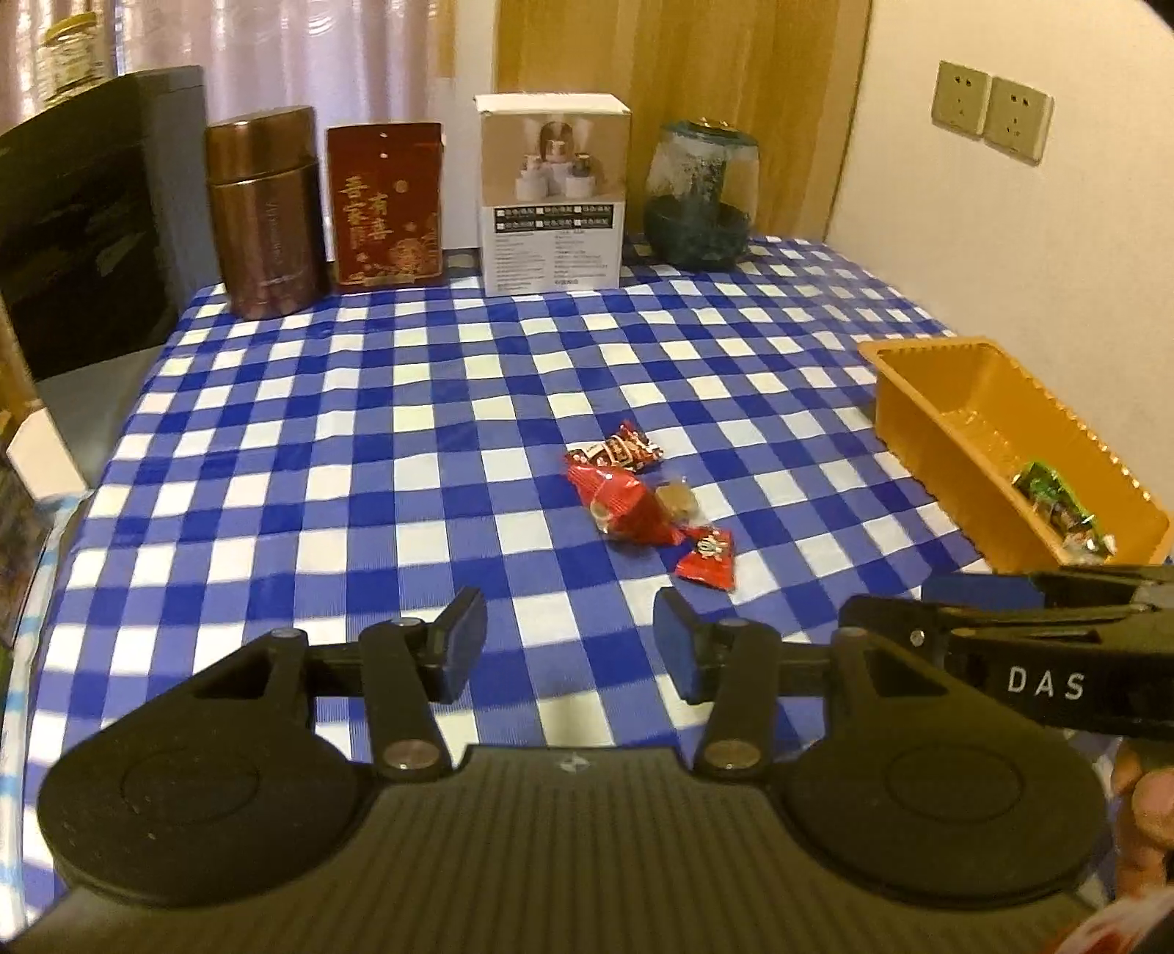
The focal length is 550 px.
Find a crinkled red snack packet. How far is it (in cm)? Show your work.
Position in the image: (706, 564)
Edge pixels: (703, 583), (717, 528)
Apparent size = √((717 − 703)² + (583 − 528)²) = 57 px
True size ≈ 3.0 cm
Distance = focal length × true size / apparent size = 550 × 3.0 / 57 = 28.9 cm
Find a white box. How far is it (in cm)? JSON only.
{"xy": [552, 150], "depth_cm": 42.0}
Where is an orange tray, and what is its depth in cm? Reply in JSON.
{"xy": [963, 415], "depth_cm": 41.2}
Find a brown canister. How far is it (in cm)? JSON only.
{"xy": [263, 157], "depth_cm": 36.8}
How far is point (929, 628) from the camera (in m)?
0.136
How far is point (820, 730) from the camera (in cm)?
21.2
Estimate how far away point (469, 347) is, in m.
0.434
